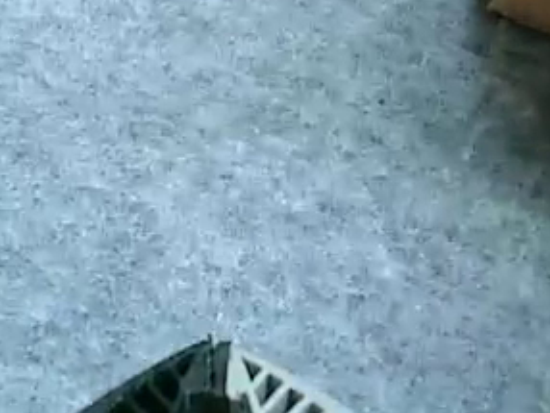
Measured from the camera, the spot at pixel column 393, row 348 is 16.0 cm away.
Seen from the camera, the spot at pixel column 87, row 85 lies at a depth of 16.3 cm.
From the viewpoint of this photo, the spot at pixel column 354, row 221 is 16.5 cm away.
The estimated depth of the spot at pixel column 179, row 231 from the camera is 15.8 cm.
